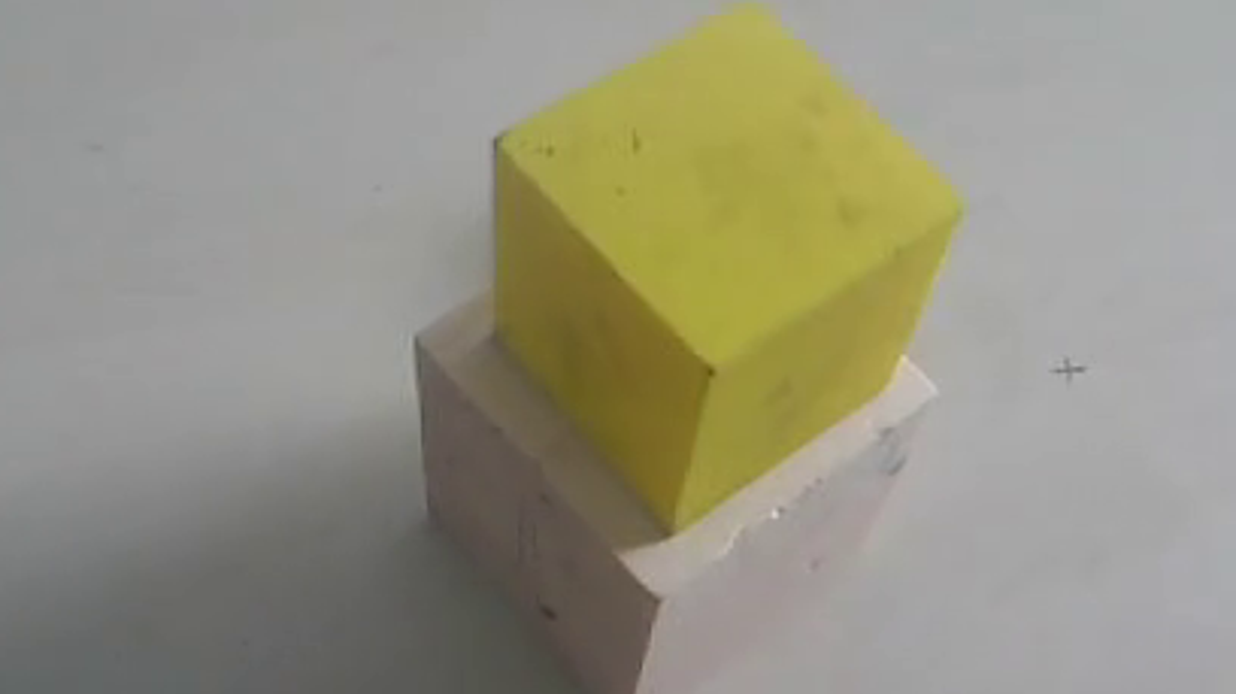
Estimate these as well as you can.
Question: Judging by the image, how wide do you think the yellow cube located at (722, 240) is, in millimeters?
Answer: Something like 80 millimeters.

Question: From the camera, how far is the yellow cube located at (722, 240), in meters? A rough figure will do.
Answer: That's 0.25 meters.

